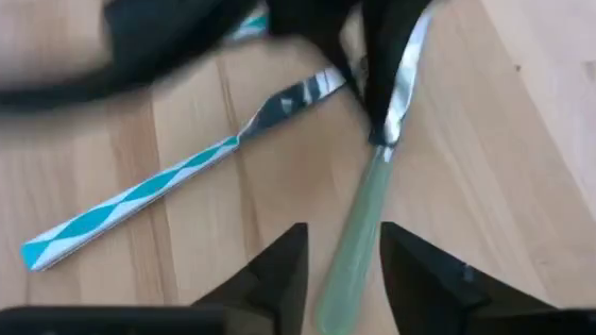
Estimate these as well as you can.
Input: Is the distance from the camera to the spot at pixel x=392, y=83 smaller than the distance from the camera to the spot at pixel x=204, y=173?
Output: Yes.
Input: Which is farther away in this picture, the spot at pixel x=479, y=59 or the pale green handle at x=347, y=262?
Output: Of the spot at pixel x=479, y=59 and the pale green handle at x=347, y=262, the camera is farther from the spot at pixel x=479, y=59.
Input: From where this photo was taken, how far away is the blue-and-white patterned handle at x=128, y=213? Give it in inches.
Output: The blue-and-white patterned handle at x=128, y=213 lies at roughly 7.2 inches from the camera.
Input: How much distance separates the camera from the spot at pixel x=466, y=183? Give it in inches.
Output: The range from the camera to the spot at pixel x=466, y=183 is 7.6 inches.
